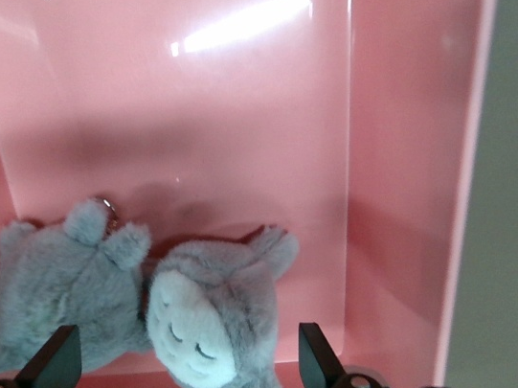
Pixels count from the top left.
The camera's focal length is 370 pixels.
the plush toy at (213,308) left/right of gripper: right
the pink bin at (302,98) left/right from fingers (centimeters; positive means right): +6.4
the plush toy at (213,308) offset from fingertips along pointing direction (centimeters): 3.2
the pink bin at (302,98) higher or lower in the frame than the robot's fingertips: higher
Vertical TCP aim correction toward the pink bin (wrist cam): up
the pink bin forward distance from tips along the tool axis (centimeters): 6.8
